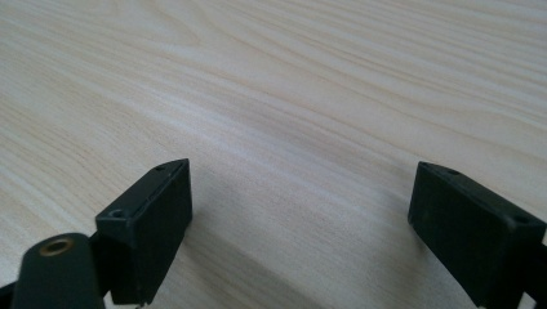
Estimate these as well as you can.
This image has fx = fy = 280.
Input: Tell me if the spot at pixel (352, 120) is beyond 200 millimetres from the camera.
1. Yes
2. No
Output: 2. No
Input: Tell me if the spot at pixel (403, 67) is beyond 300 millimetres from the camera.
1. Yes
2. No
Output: 2. No
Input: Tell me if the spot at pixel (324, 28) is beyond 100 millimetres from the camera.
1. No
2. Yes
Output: 2. Yes
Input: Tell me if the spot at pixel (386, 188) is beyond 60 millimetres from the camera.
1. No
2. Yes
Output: 2. Yes
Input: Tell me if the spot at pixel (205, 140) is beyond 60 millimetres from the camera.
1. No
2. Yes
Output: 2. Yes
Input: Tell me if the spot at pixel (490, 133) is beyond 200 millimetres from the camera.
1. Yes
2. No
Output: 2. No
